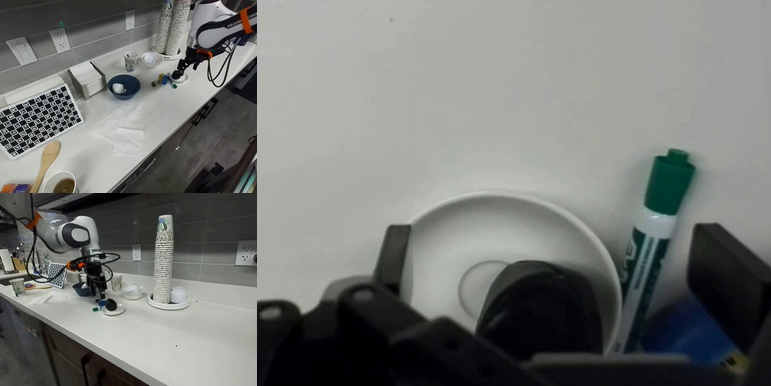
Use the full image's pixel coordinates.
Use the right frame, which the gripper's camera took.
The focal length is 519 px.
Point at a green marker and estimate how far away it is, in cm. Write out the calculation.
Location: (645, 258)
Opposite edges: (628, 244), (665, 255)
Span in pixels = sqrt((665 - 628)^2 + (255 - 244)^2) = 39 px
Physical span: about 1.7 cm
Distance = focal length * physical span / span in pixels = 519 * 1.7 / 39 = 22.6 cm
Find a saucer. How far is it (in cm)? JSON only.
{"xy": [438, 252], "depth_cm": 25.6}
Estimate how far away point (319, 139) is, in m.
0.25
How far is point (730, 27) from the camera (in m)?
0.22
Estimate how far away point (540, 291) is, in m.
0.22
